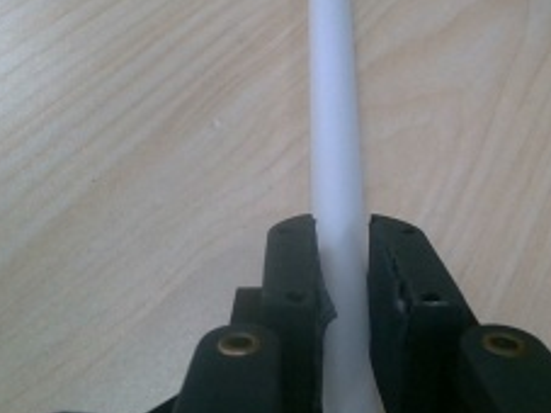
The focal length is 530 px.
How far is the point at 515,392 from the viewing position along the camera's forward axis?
0.194 feet

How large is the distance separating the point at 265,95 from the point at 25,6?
3.02 inches

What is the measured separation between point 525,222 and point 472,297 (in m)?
0.025

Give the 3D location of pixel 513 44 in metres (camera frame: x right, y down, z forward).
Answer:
(0.070, -0.048, 0.155)

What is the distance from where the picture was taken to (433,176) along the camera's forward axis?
0.129 meters

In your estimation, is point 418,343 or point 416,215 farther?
point 416,215

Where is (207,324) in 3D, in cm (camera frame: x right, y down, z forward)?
(-1.4, 2.4, 10.8)

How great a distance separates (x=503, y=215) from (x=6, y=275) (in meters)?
0.113

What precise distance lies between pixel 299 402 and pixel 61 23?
0.419 ft

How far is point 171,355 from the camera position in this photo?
104mm

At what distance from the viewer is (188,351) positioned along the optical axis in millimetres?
105

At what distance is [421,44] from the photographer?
15.3 centimetres

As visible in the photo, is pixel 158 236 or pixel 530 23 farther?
pixel 530 23

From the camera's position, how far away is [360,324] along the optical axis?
9.1 cm

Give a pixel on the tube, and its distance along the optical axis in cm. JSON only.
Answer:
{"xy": [338, 120], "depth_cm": 13.2}

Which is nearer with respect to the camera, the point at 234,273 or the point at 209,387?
the point at 209,387

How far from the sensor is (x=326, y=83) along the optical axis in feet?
0.457

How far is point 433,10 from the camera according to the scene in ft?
0.530
